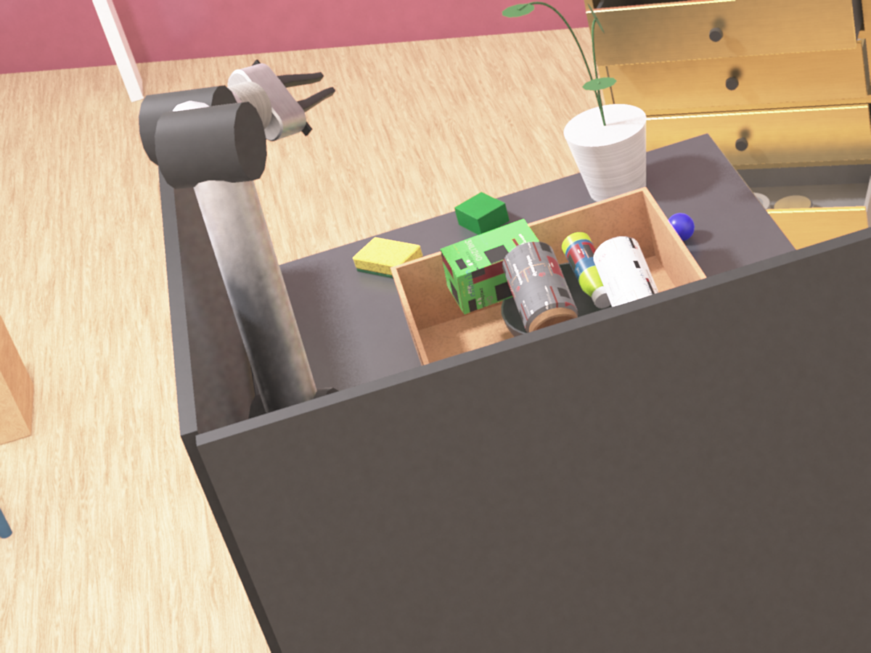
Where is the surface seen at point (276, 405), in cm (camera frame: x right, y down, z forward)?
(-20.9, 10.3, 216.4)

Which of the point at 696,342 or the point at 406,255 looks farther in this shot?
the point at 406,255

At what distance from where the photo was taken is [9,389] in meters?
3.765

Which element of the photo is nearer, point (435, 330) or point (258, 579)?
point (258, 579)

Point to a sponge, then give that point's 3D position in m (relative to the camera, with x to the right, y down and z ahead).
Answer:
(385, 256), at (-0.081, -0.113, 2.664)

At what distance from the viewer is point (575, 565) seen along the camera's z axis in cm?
197.9

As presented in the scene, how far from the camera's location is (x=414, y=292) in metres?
2.473

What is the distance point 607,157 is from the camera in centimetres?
261.5

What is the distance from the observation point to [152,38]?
546.1 centimetres

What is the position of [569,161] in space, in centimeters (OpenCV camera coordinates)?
(34.8, -42.9, 428.5)

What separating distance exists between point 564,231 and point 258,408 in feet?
1.859

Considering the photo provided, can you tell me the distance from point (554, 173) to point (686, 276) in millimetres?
1949

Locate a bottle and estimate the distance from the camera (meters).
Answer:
(586, 267), 2.354 meters

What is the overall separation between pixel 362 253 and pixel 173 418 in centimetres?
121.3

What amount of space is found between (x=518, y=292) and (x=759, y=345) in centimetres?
48.3

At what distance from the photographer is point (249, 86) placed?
2.260m

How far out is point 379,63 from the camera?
5.072m

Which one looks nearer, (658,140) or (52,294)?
(658,140)

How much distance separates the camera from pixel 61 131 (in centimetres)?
523.3
